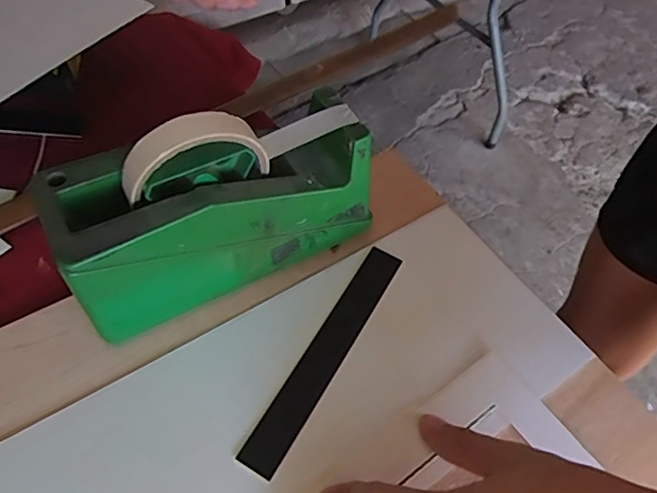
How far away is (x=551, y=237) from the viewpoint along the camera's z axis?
1375 millimetres

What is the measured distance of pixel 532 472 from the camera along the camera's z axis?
25.6cm

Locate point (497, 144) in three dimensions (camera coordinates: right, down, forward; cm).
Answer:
(48.7, -29.4, 154.9)

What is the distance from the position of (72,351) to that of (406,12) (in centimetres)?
185.2

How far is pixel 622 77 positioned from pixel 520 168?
0.649m

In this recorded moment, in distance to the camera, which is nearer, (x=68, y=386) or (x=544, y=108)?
(x=68, y=386)

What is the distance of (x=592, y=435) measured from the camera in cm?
33.1

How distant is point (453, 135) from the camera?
158.9cm

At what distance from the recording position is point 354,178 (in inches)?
14.02

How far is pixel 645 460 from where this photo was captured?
0.322m

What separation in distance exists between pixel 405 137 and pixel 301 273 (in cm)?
125.7

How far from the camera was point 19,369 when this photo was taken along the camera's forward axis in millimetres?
335

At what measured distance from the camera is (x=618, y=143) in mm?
1622

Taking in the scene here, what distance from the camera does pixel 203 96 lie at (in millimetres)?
585

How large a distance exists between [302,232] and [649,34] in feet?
7.362

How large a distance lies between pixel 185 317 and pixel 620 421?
28.8cm

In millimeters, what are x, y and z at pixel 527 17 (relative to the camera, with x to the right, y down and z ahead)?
(735, -845, 1981)

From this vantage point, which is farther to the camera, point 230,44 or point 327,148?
point 230,44

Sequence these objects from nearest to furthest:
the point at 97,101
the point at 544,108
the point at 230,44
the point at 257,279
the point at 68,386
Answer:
the point at 68,386 → the point at 257,279 → the point at 97,101 → the point at 230,44 → the point at 544,108

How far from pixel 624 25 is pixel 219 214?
228.1 centimetres

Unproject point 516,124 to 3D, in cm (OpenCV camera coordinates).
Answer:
(57.8, -37.6, 164.7)

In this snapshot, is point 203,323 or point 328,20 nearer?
point 203,323

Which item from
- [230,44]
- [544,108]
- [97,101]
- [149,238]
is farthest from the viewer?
[544,108]
